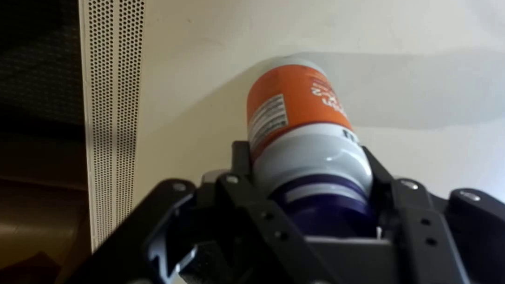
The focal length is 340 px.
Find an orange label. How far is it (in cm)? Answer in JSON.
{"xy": [305, 95], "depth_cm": 16.2}
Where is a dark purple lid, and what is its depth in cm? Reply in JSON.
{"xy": [332, 209], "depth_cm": 11.7}
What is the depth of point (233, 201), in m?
0.11
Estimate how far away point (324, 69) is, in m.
0.20
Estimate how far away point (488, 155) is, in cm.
24.3
